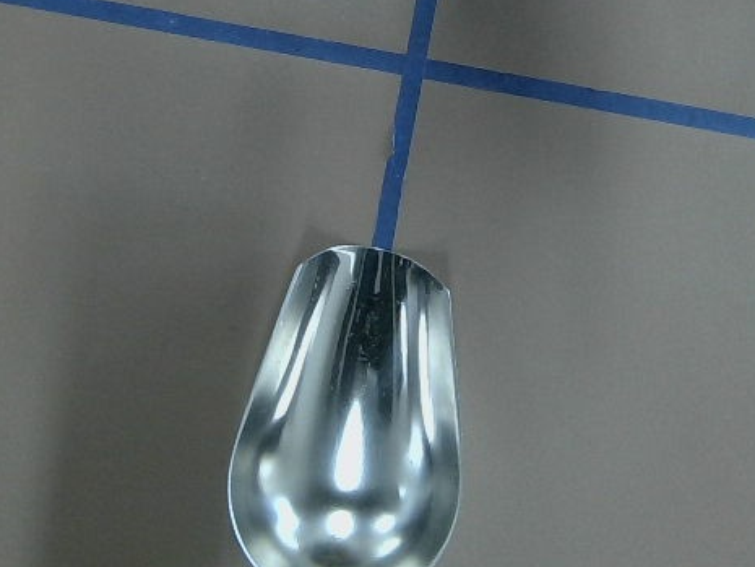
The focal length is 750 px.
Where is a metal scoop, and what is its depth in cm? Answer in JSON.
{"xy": [345, 458], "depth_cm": 31.9}
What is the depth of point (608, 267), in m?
0.356
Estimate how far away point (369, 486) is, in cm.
31.7
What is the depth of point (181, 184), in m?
0.354
